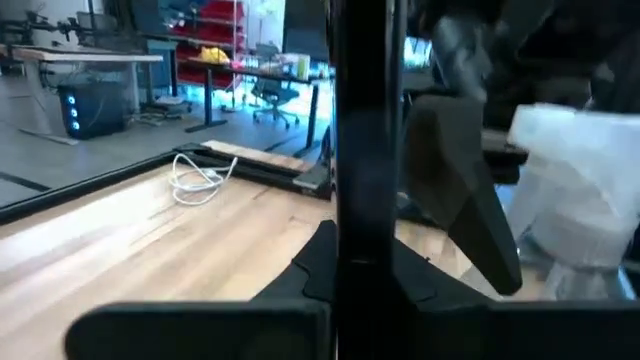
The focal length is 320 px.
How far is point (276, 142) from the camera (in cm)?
359.9
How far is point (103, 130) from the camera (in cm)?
350.9
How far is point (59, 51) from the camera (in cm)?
331.4
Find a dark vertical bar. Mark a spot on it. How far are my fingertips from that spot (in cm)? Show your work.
Where the fingertips would meet: at (352, 240), depth ~ 11.0 cm
Dark vertical bar: at (370, 25), depth ~ 5.7 cm
Forward = object depth - fingertip depth = 5.7 - 11.0 = -5.3 cm
Right of the fingertips ~ -0.2 cm
Down from the fingertips ~ -4.7 cm
Distance = sqrt(forward**2 + right**2 + down**2) = sqrt((-5.3)**2 + (-0.2)**2 + (-4.7)**2) = 7.1 cm
